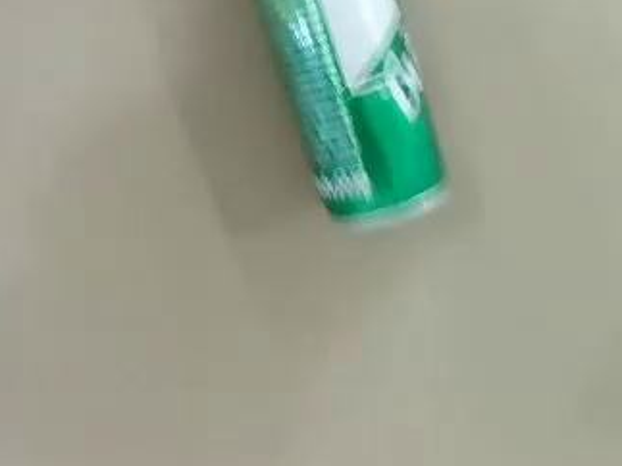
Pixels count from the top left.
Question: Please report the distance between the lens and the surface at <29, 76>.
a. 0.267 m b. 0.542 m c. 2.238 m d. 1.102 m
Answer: a.

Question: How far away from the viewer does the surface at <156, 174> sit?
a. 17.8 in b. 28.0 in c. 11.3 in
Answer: c.

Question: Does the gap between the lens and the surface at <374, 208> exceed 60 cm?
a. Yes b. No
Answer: b.

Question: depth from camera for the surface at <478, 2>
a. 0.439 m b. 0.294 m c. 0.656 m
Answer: b.

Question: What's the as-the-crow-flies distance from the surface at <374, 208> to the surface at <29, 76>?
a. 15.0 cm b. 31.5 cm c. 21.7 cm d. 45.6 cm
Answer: a.

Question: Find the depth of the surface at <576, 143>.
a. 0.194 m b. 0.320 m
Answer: b.

